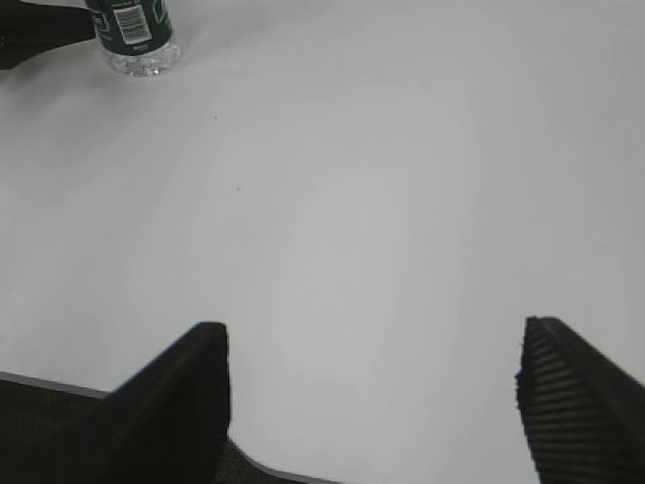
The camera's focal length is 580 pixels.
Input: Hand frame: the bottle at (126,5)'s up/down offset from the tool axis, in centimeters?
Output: Viewed through the wrist-mounted camera, the bottle at (126,5) is displaced vertically from the gripper's boresight by 5.1 cm up.
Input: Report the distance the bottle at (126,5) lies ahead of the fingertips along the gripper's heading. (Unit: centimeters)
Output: Depth-wise, along the approach, the bottle at (126,5) lies in front of the fingers by 37.4 cm.
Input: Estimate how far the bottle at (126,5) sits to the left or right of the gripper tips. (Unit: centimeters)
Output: The left-right offset of the bottle at (126,5) with respect to the end effector is 18.0 cm to the left.
